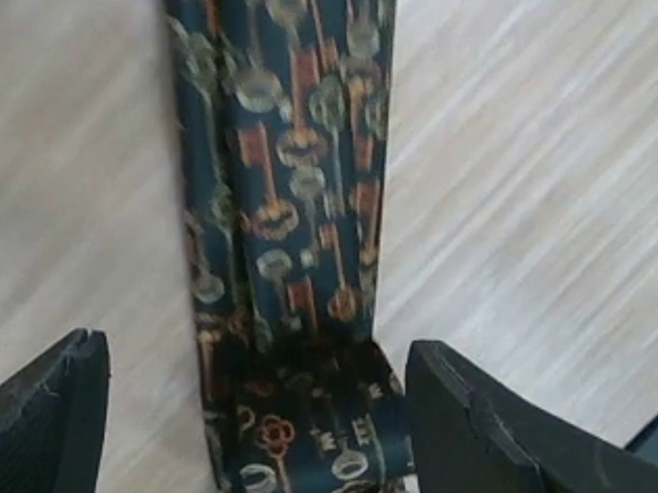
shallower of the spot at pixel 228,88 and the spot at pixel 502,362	the spot at pixel 228,88
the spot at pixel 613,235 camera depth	28 centimetres
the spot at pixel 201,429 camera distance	25 centimetres
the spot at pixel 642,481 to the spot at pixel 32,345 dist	18 centimetres
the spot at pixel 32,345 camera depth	22 centimetres
